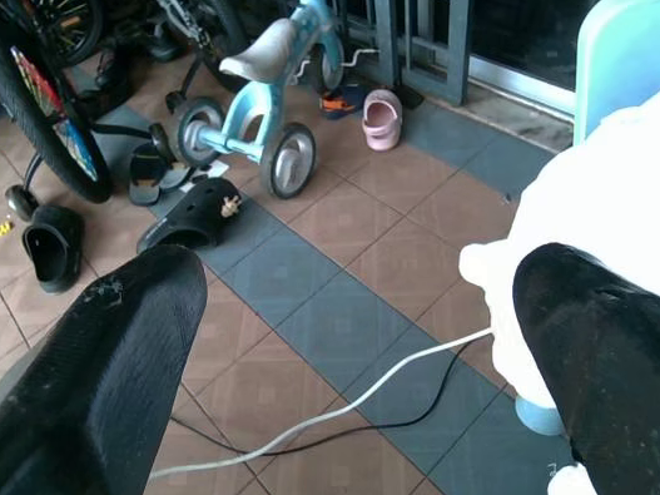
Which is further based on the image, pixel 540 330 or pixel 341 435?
pixel 341 435

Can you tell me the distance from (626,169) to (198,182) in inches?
41.80

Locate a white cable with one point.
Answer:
(361, 400)

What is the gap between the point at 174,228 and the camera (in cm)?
102.7

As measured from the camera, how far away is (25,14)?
1.146 m

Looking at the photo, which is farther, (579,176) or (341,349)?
(341,349)

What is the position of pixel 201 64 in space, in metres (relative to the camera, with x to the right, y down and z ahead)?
(-0.381, -0.538, 1.479)

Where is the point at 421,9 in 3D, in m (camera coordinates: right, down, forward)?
(0.209, -0.546, 1.151)

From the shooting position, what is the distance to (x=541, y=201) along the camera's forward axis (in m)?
0.319

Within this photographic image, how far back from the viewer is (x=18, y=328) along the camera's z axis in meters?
1.042

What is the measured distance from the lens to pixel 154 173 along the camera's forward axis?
121.6 centimetres

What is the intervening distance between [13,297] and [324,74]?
881 mm

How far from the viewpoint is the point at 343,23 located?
1.281 m

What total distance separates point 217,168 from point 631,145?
106.3 cm

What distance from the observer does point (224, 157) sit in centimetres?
124.6

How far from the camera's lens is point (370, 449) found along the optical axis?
2.653ft

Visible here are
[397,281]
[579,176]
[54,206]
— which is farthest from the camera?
[54,206]

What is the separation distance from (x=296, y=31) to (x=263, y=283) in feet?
1.875
